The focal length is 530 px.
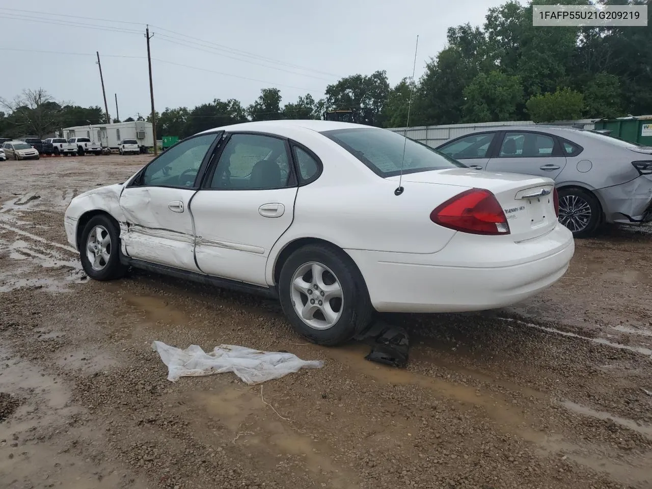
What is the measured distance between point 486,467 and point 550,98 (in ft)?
83.7

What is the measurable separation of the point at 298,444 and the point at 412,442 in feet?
1.84

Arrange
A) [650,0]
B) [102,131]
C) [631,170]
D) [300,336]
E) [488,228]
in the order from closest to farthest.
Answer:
[488,228] → [300,336] → [631,170] → [650,0] → [102,131]

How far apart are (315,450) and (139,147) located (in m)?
50.9

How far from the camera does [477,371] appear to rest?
3344 millimetres

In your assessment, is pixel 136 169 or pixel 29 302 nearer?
pixel 29 302

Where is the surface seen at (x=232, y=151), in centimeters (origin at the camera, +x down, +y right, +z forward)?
(-76, -77, 432)

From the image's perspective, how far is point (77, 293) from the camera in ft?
16.8

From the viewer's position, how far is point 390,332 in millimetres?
3729

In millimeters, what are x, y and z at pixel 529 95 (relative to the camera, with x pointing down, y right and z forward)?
(-10099, 13793, 35656)

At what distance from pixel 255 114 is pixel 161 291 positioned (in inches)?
2803

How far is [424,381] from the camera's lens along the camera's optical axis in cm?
321

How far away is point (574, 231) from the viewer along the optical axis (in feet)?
23.9

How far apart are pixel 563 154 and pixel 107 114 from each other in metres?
65.2

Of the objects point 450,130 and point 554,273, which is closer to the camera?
point 554,273

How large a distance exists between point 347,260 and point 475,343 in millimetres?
1159

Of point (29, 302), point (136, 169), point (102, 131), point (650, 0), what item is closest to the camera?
point (29, 302)

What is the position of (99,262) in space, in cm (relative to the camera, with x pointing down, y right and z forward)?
(19, -234, 543)

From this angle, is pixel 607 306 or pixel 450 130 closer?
pixel 607 306

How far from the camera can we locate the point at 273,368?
3.38 metres

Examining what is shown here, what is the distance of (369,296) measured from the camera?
342cm

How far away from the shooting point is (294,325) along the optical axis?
3773mm

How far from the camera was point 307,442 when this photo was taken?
8.59 ft
